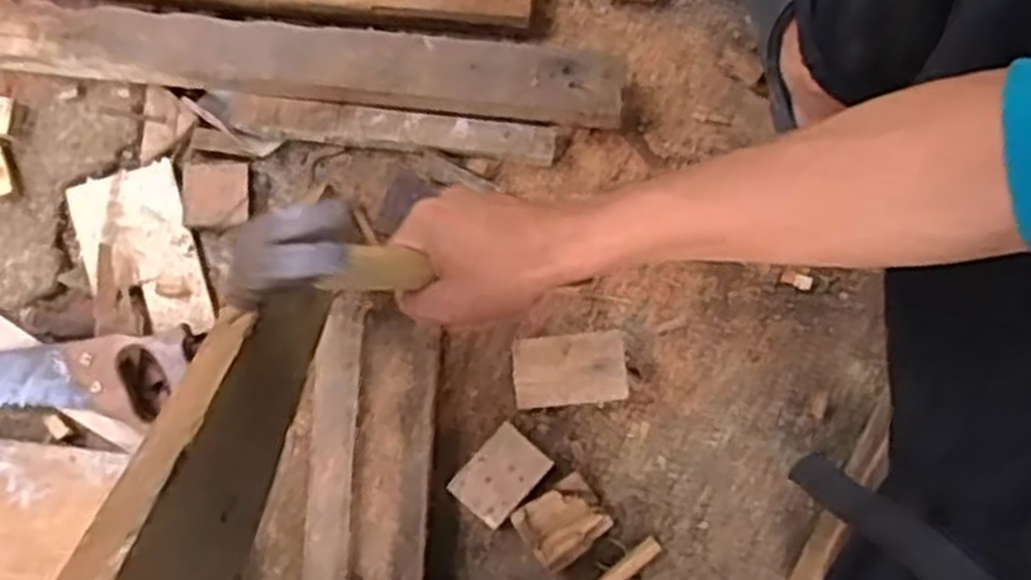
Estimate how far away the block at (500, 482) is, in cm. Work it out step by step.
Edge pixels: (530, 441), (468, 509)
Real span ≈ 8.2 cm
Span in the image = sqrt((530 - 468)^2 + (509 - 441)^2) = 92 px
Focal length ≈ 930 px
Depth = focal length * real span / span in the image = 930 * 8.2 / 92 = 82.9 cm
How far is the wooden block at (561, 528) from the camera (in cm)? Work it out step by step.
Edge pixels: (529, 547), (597, 497)
Real span ≈ 7.4 cm
Span in the image = sqrt((597 - 529)^2 + (547 - 497)^2) = 84 px
Depth = focal length * real span / span in the image = 930 * 7.4 / 84 = 81.9 cm
